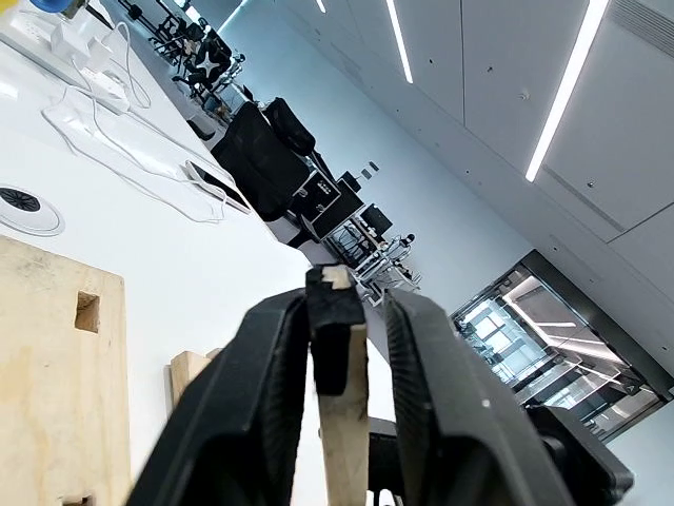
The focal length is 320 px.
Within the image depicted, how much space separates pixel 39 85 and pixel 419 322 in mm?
621

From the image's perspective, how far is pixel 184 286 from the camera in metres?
0.360

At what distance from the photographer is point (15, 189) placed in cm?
26.6

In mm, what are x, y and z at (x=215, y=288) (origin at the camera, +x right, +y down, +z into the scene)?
(-164, 16, 407)

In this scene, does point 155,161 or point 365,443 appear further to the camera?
point 155,161

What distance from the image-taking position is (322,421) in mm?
86

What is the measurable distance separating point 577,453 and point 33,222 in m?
0.398

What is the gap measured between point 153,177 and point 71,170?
0.152m

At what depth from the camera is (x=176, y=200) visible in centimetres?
50.7

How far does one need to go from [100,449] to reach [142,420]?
5.3 cm

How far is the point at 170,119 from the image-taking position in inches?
32.38

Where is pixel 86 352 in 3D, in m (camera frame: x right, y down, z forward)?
(-0.157, 0.047, 0.195)

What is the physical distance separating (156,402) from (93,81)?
1.891 ft

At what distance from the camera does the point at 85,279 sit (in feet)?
0.759

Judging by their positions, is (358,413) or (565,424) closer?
(358,413)

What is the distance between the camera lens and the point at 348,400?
84 millimetres

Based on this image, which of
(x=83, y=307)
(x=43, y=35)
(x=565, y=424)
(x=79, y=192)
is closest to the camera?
(x=565, y=424)

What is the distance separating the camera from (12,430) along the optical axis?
14.1 centimetres

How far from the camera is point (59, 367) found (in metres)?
0.177

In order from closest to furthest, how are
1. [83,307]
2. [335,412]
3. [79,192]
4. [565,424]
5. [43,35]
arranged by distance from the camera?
[335,412] → [565,424] → [83,307] → [79,192] → [43,35]

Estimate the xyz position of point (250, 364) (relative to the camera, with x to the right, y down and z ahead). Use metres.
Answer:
(-0.018, 0.017, 0.061)

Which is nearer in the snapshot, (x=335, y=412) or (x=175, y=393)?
(x=335, y=412)

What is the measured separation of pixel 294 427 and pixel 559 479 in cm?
5.4
